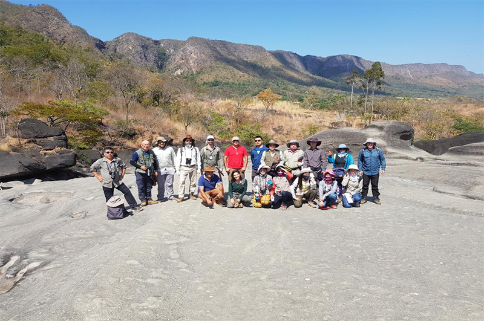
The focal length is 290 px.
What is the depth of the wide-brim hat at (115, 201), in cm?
589.1
